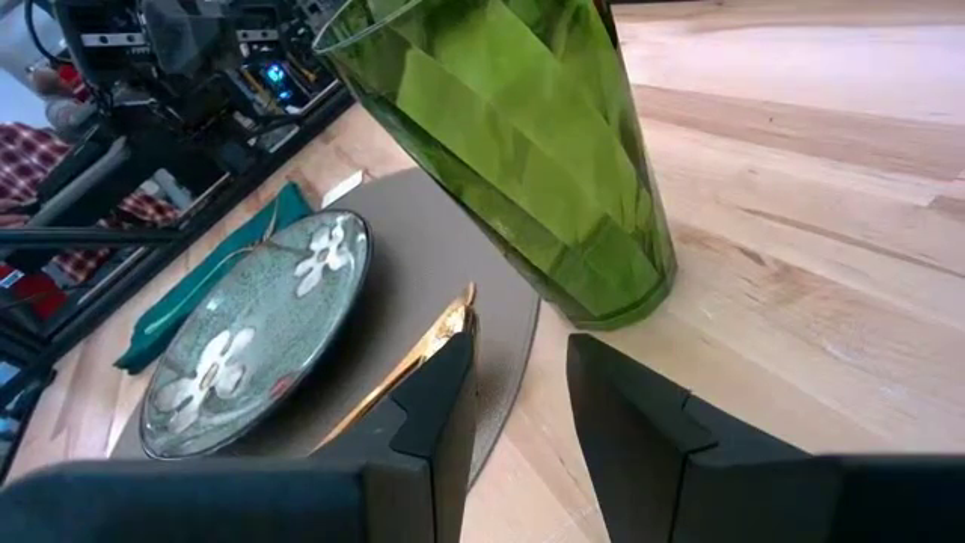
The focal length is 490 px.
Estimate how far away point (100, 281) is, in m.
0.63
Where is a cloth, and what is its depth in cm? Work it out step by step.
Pixel: (162, 319)
Edges: (117, 366), (301, 193)
Size in the image = sqrt((301 - 117)**2 + (366 - 193)**2) = 253 px
Physical size ~ 23.5 cm
Distance = focal length * physical size / size in the image = 490 * 23.5 / 253 = 45.5 cm
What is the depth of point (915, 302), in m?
0.17
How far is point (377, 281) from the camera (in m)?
0.34
